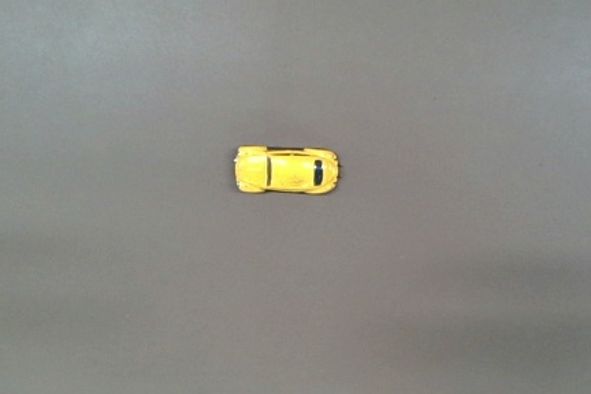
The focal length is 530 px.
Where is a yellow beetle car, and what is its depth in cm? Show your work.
Pixel: (286, 171)
Opposite edges: (234, 169), (339, 171)
Size in the image = √((339 − 234)² + (171 − 169)²) = 105 px
Actual size ≈ 10.7 cm
Distance = focal length × actual size ÷ size in the image = 530 × 10.7 ÷ 105 = 54.0 cm
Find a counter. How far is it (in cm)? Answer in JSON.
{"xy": [541, 58], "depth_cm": 53.3}
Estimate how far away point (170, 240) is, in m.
0.578
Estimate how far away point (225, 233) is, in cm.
57.6
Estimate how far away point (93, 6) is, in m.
0.529
